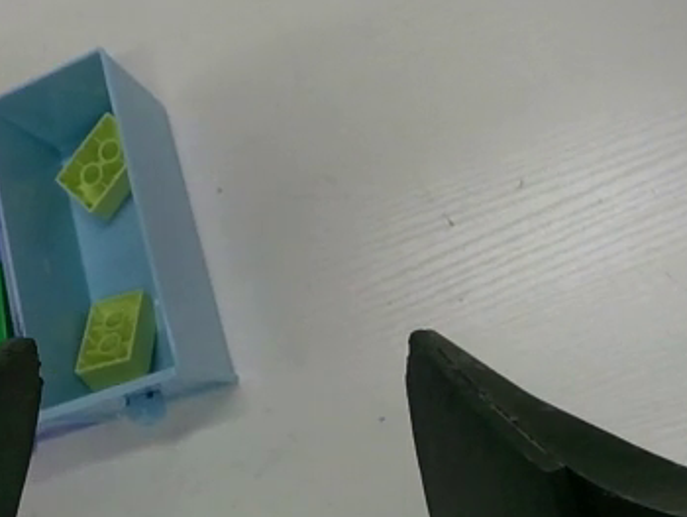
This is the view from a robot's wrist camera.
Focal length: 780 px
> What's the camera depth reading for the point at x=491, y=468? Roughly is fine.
around 0.10m
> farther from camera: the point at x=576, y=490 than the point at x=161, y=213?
nope
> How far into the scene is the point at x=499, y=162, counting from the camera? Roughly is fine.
around 0.38m
